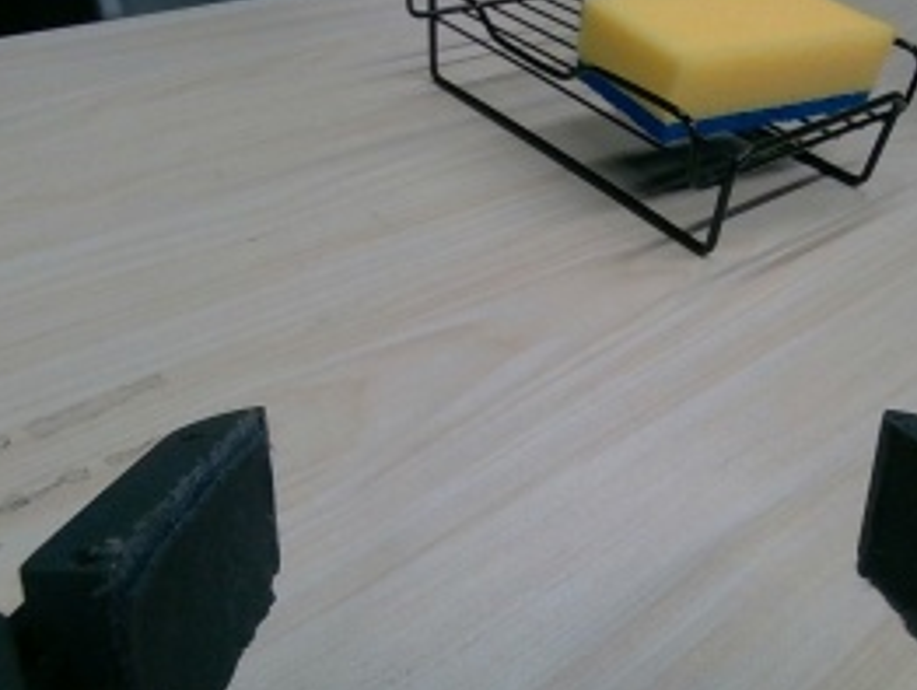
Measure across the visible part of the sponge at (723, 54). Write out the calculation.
True span ≈ 12.6 cm
Opposite edges: (579, 54), (887, 54)
Span in the image = 887 - 579 = 308 px
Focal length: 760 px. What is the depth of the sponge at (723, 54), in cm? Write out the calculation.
Depth = focal length * true span / span in the image = 760 * 12.6 / 308 = 31.1 cm
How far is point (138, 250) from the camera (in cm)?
28.5
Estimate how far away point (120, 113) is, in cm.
36.1
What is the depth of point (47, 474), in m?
0.211
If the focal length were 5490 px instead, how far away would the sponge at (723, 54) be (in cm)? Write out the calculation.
Depth = focal length * true span / span in the image = 5490 * 12.6 / 308 = 224.6 cm
